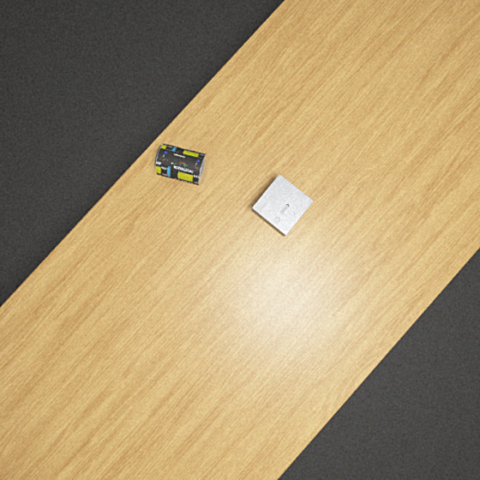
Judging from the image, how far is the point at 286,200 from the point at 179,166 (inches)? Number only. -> 9.9
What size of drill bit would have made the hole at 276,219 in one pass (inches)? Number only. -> 0.6
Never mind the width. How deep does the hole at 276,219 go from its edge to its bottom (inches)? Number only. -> 0.4
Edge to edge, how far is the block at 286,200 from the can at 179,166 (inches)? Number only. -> 5.1
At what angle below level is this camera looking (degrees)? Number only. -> 87
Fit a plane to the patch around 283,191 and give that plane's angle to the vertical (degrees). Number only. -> 90
